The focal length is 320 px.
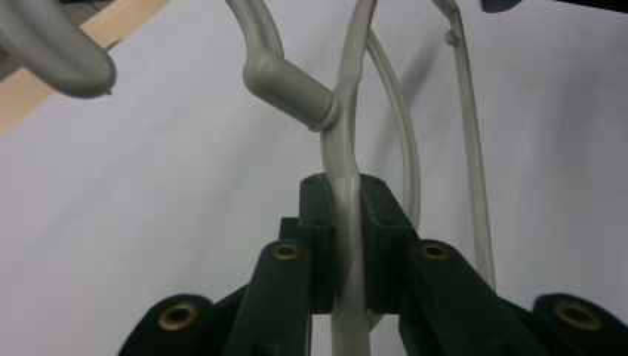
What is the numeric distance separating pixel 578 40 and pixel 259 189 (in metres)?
0.334

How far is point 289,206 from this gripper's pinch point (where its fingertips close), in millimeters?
118

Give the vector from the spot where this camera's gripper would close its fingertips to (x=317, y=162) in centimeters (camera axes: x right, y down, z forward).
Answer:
(-0.7, -1.9, 13.3)

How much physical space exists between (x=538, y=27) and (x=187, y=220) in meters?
0.374

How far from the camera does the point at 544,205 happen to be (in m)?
0.223

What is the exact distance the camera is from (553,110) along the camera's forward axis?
26.5 centimetres

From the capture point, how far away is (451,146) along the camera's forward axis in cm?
25.1

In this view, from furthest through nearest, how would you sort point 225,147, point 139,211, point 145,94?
1. point 145,94
2. point 225,147
3. point 139,211

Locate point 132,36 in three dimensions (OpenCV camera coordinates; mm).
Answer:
(-188, -147, 331)

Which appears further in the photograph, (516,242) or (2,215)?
(2,215)

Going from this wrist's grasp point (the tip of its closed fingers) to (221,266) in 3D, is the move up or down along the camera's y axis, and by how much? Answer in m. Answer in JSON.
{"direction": "down", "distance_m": 0.050}

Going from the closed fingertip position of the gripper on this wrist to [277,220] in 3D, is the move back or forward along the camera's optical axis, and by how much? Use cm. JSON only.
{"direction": "forward", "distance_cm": 11.0}

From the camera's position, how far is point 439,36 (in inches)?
12.46

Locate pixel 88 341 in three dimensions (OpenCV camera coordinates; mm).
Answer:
(-133, 96, 187)

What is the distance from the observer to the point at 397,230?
78 millimetres

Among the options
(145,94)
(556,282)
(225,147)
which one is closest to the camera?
(556,282)

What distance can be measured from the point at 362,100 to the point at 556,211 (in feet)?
0.542

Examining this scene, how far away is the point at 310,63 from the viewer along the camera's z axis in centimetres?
30.3

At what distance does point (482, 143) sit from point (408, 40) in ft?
0.431

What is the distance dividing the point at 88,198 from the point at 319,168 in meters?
0.173

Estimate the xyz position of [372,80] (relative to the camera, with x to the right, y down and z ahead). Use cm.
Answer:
(5.3, -8.7, 28.8)

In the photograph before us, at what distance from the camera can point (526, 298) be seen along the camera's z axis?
19.3cm

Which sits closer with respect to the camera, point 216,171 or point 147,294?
point 147,294

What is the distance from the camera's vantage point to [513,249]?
208 mm

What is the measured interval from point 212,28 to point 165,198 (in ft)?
0.648

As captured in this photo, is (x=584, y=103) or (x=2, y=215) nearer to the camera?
(x=2, y=215)

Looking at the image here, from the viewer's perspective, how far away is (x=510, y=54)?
301 millimetres
